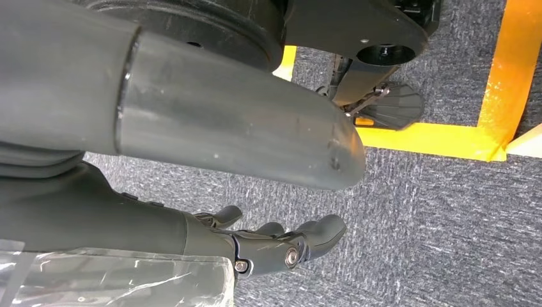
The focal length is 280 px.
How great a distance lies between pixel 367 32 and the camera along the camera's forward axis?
0.668 feet

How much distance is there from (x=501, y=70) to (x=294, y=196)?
481 millimetres

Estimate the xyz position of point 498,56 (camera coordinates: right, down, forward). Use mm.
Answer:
(415, -182, 494)

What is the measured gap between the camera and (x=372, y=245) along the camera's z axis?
1.956 feet

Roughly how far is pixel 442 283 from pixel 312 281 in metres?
0.27

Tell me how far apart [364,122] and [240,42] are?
50.9 centimetres

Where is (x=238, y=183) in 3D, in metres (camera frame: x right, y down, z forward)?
(-0.088, 0.075, 0.776)

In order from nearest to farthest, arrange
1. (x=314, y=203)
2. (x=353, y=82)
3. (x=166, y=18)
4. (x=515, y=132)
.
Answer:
1. (x=166, y=18)
2. (x=353, y=82)
3. (x=515, y=132)
4. (x=314, y=203)

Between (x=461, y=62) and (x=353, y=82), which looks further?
(x=461, y=62)

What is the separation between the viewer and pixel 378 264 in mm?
588

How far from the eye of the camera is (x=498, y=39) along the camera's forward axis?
0.49 meters

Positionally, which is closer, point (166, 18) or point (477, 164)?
point (166, 18)

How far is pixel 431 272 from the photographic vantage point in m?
0.54

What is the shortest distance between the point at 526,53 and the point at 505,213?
0.927 feet

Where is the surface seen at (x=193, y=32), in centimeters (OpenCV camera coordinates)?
(-3.6, -5.9, 13.0)

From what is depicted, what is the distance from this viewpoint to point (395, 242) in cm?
57.2

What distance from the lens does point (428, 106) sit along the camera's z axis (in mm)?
547

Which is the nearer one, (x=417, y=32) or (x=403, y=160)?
(x=417, y=32)

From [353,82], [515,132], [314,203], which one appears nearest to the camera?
[353,82]

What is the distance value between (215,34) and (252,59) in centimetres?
2.6

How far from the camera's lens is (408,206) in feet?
1.84

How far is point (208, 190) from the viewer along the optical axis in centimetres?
83.1

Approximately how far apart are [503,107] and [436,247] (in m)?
0.28
